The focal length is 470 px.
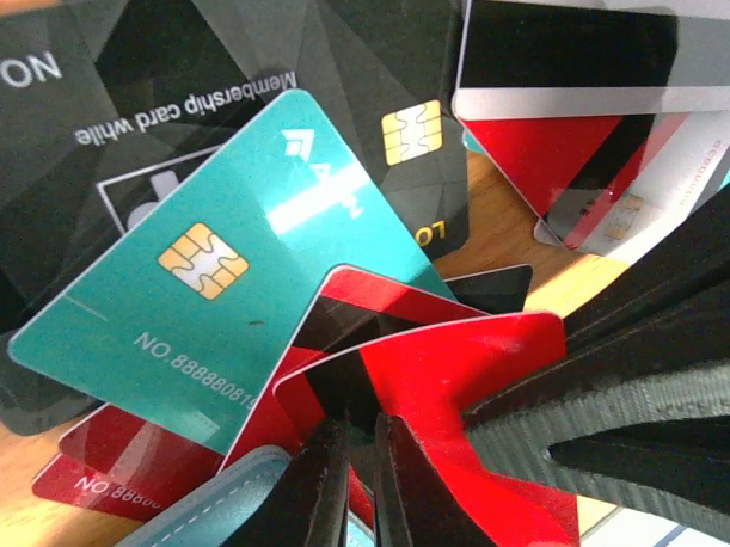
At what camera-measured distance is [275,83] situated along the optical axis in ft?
0.208

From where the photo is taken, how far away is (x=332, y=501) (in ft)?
0.219

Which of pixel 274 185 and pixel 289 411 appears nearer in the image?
pixel 274 185

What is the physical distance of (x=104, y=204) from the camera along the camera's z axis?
0.199 feet

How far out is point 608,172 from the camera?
10.3 centimetres

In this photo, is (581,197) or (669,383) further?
(581,197)

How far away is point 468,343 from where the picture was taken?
8.9 centimetres

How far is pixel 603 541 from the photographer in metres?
0.253

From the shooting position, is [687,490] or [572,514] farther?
[572,514]

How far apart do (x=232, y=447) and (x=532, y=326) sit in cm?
6.1

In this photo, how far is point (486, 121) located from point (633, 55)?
0.115 ft

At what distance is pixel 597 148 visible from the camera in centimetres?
9.7

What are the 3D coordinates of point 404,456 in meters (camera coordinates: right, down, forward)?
(0.006, 0.029, 0.073)

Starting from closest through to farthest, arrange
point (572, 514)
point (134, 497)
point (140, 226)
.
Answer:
point (140, 226) < point (134, 497) < point (572, 514)

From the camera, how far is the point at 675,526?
0.306 metres

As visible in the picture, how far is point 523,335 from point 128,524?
85 millimetres

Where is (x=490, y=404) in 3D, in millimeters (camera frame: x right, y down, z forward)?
(24, 25, 90)

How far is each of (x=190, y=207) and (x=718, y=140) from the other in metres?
0.128

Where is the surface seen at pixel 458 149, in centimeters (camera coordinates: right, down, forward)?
(1.6, -2.2, 8.3)

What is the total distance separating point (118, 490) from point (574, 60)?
4.49 inches

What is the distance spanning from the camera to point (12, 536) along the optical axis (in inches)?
3.16

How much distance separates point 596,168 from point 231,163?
0.078 meters

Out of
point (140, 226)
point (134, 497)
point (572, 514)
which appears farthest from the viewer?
point (572, 514)
